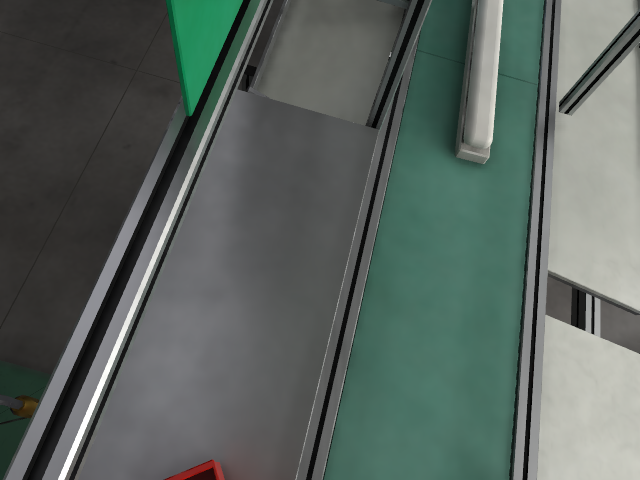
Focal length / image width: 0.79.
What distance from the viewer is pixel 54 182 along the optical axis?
2.000 meters

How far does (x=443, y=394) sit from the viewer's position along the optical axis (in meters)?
0.810

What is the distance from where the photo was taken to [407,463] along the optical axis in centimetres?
76.1

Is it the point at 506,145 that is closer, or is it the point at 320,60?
the point at 506,145

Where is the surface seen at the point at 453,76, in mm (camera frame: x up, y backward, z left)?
(351, -1089, -286)

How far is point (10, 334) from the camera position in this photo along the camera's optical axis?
1.751 metres

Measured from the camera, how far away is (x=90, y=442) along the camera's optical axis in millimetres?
247

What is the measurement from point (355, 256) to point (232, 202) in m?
0.251

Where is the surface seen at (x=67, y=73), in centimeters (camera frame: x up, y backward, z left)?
(72.6, -221.4, 110.2)

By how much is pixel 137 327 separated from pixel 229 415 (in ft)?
1.268

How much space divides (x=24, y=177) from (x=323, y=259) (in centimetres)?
174.6

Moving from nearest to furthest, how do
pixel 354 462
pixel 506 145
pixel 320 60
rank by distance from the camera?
pixel 354 462
pixel 506 145
pixel 320 60

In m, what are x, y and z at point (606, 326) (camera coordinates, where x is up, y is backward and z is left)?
(-0.352, -2.062, -1.164)

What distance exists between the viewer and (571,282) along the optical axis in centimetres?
98.4

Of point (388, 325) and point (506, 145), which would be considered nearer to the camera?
point (388, 325)

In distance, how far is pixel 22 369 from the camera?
5.114 feet

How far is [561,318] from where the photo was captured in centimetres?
205.0

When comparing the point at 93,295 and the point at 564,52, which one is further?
the point at 564,52

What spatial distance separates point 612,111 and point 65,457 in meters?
1.335

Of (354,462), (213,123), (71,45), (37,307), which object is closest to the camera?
(213,123)

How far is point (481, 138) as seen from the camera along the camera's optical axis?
963 millimetres

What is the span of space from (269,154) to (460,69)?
553 mm

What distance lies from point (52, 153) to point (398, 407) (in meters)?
1.844
